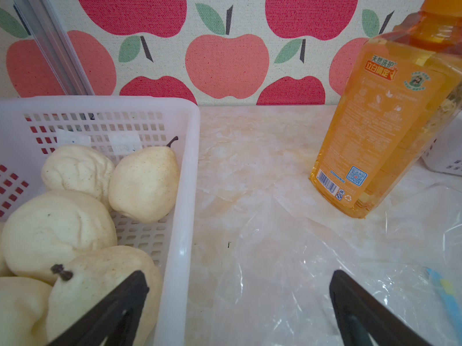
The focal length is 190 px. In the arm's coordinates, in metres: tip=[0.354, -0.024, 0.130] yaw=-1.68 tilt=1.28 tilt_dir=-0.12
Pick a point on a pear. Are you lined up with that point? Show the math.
Pear: at (146, 174)
Going straight down, the gripper lands at: (235, 329)
Error right in the image: about -0.094 m
Error up in the image: about 0.106 m
Image right, in the arm's axes = (cos(yaw), sin(yaw)) = (cos(-1.68), sin(-1.68)) = (-0.109, -0.994)
Image up, in the arm's axes = (-sin(yaw), cos(yaw)) = (0.994, -0.109)
Move = error right * image right + error up * image up = -0.094 * (-0.109, -0.994) + 0.106 * (0.994, -0.109) = (0.116, 0.082) m
New position = tip + move = (0.354, -0.024) + (0.116, 0.082) = (0.470, 0.058) m
Distance to move = sqrt(0.116^2 + 0.082^2) = 0.142 m
Lined up (within 0.02 m)? 0.142 >= 0.02, so no
